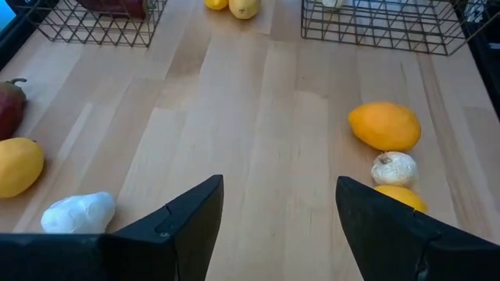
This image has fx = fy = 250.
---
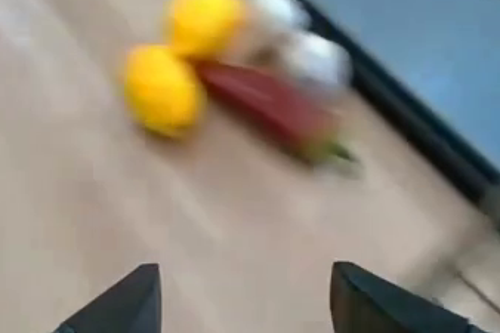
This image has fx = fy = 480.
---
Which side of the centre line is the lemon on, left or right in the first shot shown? left
